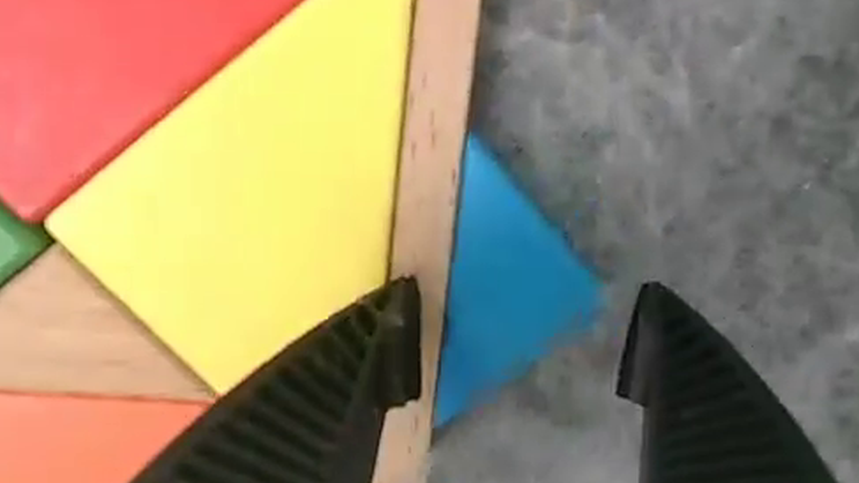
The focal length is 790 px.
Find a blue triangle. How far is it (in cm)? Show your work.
Position in the image: (508, 252)
Endpoints: (451, 280), (600, 297)
Size in the image = sqrt((600 - 451)**2 + (297 - 280)**2) = 150 px
Physical size ~ 2.4 cm
Distance from the camera = focal length * physical size / size in the image = 790 * 2.4 / 150 = 12.6 cm
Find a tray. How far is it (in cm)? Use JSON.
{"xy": [455, 2], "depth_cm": 11.3}
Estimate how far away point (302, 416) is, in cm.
9.5
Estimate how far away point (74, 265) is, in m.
0.116
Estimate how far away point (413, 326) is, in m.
0.116
